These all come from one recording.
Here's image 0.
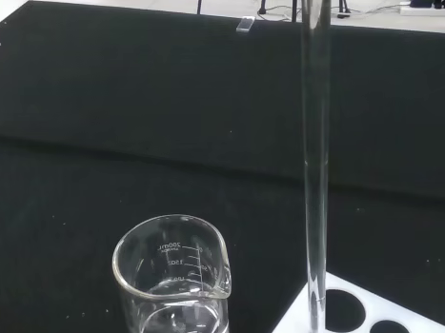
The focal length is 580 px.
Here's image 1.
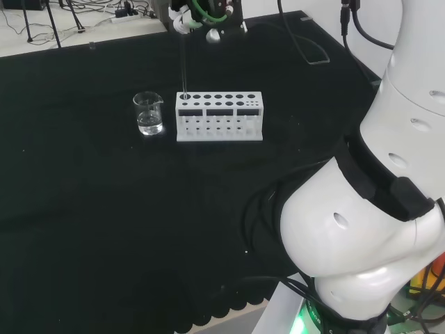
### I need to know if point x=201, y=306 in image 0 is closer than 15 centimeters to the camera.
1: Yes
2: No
2

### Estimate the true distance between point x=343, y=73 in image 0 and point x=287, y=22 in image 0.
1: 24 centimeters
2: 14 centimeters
2

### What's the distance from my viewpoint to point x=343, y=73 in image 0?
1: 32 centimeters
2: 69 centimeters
2

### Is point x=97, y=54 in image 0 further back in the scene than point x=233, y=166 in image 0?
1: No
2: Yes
2

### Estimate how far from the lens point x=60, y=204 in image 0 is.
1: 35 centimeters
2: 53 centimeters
2

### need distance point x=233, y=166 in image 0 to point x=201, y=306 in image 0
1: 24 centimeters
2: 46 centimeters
1

